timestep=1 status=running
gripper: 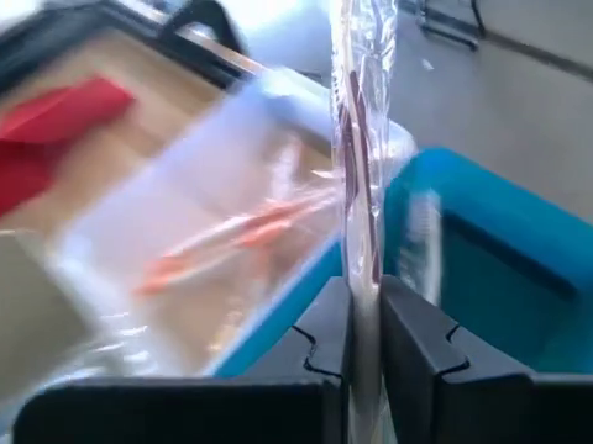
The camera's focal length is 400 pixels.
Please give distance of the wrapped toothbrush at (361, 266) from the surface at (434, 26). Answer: 184.6 centimetres.
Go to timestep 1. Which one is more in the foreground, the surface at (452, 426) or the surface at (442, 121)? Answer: The surface at (452, 426).
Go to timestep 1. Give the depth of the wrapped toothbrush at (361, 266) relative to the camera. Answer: 9.4 centimetres.
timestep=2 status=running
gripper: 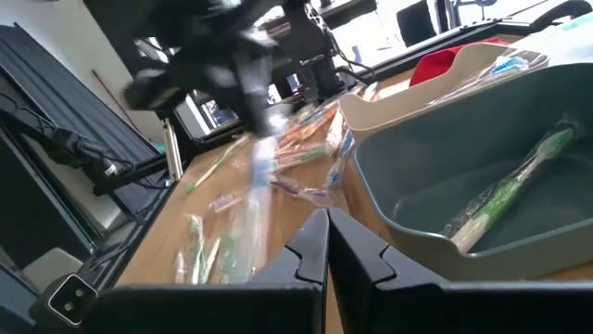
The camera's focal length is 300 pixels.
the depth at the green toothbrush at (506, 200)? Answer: 22.9 centimetres.
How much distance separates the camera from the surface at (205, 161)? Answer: 65.1 centimetres.
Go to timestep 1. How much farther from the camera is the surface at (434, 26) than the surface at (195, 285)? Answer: 137.1 centimetres.
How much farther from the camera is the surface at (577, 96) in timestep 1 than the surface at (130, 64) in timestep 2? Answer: 75.7 centimetres.
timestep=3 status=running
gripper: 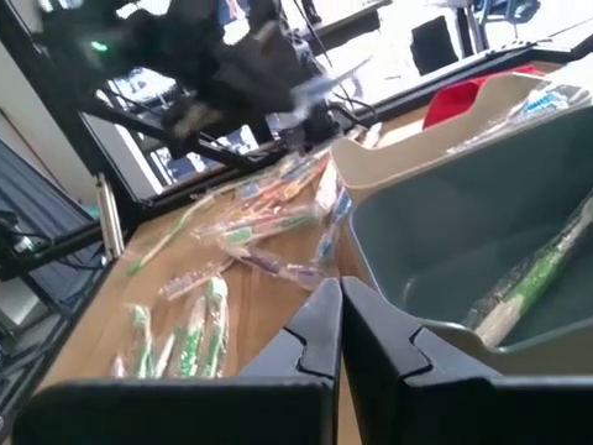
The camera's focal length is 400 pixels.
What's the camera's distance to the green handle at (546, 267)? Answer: 23.5 centimetres.
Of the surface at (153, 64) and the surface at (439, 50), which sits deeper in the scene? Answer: The surface at (439, 50).
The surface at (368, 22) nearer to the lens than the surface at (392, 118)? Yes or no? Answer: No.
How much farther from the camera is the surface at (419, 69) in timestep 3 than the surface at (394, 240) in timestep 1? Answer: 295.8 centimetres.
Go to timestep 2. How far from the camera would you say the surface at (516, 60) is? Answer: 28.1 centimetres.
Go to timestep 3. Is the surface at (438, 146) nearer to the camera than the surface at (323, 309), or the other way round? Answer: The surface at (323, 309).
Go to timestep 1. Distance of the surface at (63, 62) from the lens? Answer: 43.7 centimetres.
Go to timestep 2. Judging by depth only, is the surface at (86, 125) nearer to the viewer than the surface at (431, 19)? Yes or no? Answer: Yes.
